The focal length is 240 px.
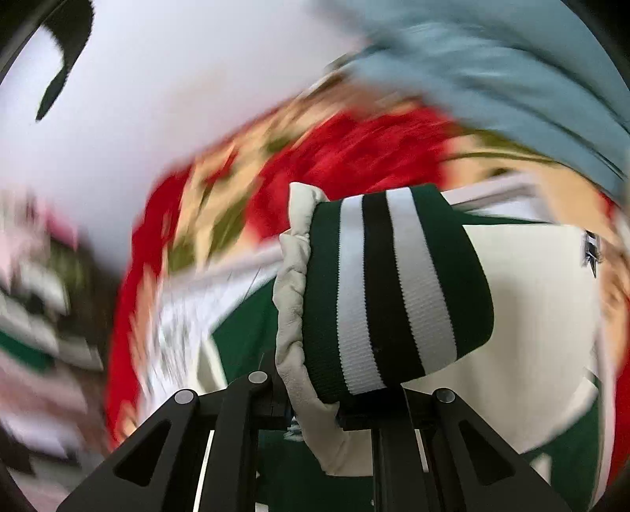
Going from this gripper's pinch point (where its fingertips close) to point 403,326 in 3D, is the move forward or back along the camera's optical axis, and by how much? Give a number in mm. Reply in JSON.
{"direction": "back", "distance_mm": 69}

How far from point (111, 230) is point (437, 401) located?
1.306 meters

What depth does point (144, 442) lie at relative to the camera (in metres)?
0.045

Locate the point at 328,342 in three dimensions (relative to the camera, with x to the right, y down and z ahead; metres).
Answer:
(0.004, 0.021, 0.067)

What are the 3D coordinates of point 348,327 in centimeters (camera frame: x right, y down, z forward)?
(1.0, 1.6, 6.5)

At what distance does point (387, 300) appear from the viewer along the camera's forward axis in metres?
0.063

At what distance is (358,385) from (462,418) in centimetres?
3.8

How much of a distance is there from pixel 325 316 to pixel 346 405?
0.104 feet

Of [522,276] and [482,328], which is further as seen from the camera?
[522,276]

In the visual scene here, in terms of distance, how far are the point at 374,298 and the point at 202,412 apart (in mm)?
69

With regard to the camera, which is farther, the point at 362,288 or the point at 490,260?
the point at 490,260

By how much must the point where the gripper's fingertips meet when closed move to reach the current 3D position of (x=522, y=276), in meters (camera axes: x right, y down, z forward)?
(0.157, -0.030, 0.005)

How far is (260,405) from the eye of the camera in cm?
7.1

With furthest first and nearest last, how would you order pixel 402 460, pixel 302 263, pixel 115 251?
pixel 115 251 > pixel 302 263 > pixel 402 460

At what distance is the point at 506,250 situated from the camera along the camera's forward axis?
5.88 inches

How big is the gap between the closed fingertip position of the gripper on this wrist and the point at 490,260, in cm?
14.5

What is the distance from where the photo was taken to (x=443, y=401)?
0.216 feet

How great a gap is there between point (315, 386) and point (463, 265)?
0.183 ft

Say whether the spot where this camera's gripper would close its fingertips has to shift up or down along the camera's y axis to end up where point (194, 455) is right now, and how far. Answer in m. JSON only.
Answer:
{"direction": "down", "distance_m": 0.022}

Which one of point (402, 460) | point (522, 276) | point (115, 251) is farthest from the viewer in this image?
point (115, 251)

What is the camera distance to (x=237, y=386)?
76 millimetres

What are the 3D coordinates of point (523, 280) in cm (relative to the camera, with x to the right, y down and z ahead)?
(15.7, 0.9, 13.3)

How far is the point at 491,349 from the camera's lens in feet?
0.412

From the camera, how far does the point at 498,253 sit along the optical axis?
152 millimetres

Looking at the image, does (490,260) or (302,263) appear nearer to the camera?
(302,263)

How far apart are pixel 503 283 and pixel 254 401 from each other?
0.178 m

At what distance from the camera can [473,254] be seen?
60 mm
